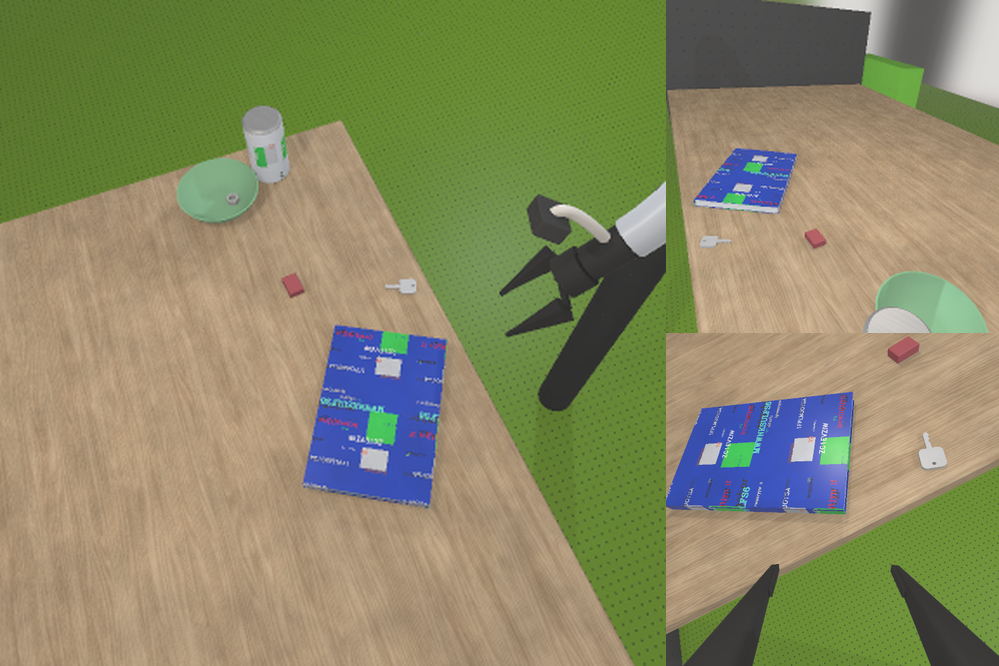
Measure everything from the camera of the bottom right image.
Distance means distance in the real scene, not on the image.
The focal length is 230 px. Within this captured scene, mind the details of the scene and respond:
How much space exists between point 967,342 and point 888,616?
88.6 cm

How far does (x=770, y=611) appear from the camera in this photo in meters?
0.985

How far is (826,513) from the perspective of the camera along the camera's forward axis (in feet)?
0.865

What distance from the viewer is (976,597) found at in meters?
0.869

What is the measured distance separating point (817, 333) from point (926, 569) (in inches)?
34.89

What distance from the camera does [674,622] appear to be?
250 millimetres

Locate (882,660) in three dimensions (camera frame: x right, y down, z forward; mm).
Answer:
(181, 593, 846)

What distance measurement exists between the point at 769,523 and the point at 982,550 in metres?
0.950

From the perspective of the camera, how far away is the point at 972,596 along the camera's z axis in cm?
87.2

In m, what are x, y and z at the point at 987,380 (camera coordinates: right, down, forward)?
(0.193, -0.149, 0.293)

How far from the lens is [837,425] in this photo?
29.1cm

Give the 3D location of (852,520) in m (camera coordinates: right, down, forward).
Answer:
(0.022, 0.024, 0.255)

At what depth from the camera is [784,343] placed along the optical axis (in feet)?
1.343

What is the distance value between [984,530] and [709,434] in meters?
1.039

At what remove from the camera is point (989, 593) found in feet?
2.841

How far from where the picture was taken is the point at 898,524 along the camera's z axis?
102.7 centimetres
